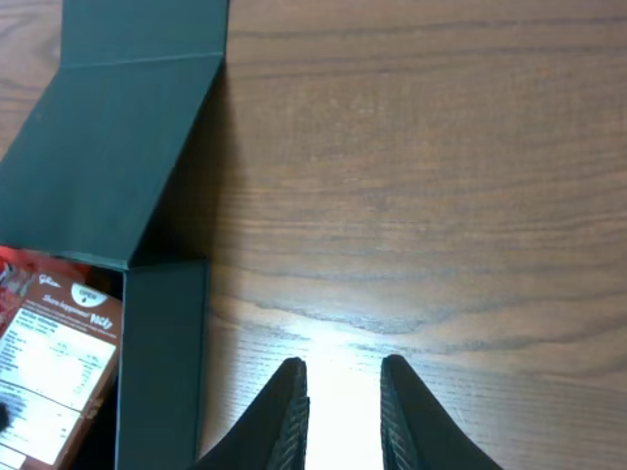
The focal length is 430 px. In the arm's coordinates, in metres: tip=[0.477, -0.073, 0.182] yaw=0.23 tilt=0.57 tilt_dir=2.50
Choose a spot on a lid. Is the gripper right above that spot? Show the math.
Lid: at (64, 204)
Spot straight below the gripper: (453, 286)
Gap right in the image ≈ -0.277 m
Gap up in the image ≈ 0.055 m
Image right, in the arm's axes = (cos(yaw), sin(yaw)) = (cos(0.23), sin(0.23)) = (0.974, 0.228)
Image up, in the arm's axes = (-sin(yaw), cos(yaw)) = (-0.228, 0.974)
Move = gap right × image right + gap up × image up = -0.277 × (0.974, 0.228) + 0.055 × (-0.228, 0.974) = (-0.282, -0.010) m
Target = tip + move = (0.477, -0.073) + (-0.282, -0.010) = (0.195, -0.083) m
Distance to move = √((-0.282)² + (-0.010)²) = 0.282 m
Lined up (within 0.02 m)? 0.282 ≥ 0.02, so no
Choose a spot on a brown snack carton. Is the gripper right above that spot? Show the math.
Brown snack carton: at (47, 371)
Spot straight below the gripper: (453, 286)
Gap right in the image ≈ -0.267 m
Gap up in the image ≈ -0.065 m
Image right, in the arm's axes = (cos(yaw), sin(yaw)) = (cos(0.23), sin(0.23)) = (0.974, 0.228)
Image up, in the arm's axes = (-sin(yaw), cos(yaw)) = (-0.228, 0.974)
Move = gap right × image right + gap up × image up = -0.267 × (0.974, 0.228) + (-0.065) × (-0.228, 0.974) = (-0.245, -0.124) m
Target = tip + move = (0.477, -0.073) + (-0.245, -0.124) = (0.232, -0.197) m
Distance to move = √((-0.245)² + (-0.124)²) = 0.275 m
Lined up (within 0.02 m)? 0.275 ≥ 0.02, so no
